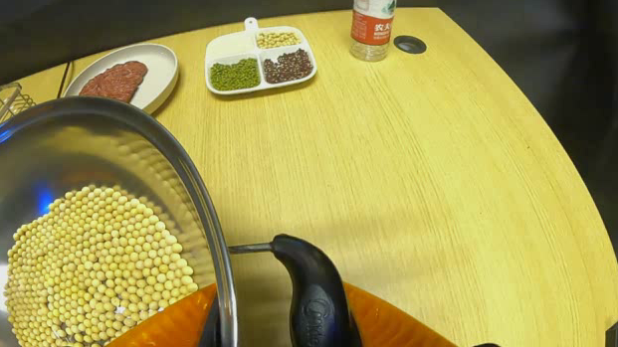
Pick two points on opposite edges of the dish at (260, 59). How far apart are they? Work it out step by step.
Actual span ≈ 16.2 cm
Edges: (204, 64), (309, 44)
Span in pixels = sqrt((309 - 204)^2 + (64 - 44)^2) = 107 px
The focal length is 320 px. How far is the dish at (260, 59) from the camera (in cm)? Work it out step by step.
Distance from the camera = focal length * actual span / span in pixels = 320 * 16.2 / 107 = 48.4 cm
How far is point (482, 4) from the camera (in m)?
0.48
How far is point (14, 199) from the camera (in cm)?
19.0
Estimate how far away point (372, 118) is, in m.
0.37
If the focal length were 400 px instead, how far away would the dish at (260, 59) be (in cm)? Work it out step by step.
Distance from the camera = focal length * actual span / span in pixels = 400 * 16.2 / 107 = 60.6 cm
